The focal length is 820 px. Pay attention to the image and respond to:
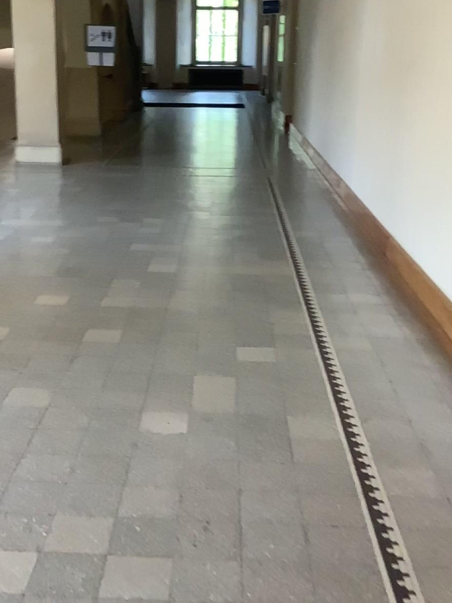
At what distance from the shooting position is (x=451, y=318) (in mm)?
4348

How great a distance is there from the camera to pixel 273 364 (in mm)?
3985

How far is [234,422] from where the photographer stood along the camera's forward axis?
3.37 metres

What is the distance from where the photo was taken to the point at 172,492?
283cm

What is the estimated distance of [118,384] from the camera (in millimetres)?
3680

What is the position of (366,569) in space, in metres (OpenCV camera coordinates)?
(0.40, 0.77, 2.45)

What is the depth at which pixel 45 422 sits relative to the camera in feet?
10.7

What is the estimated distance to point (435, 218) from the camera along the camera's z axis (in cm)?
488

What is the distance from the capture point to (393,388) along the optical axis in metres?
3.76

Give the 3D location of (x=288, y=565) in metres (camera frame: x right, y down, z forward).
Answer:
(0.18, 0.77, 2.46)

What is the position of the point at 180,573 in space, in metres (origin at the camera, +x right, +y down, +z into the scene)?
(-0.13, 0.77, 2.40)

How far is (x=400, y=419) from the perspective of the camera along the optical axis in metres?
3.45
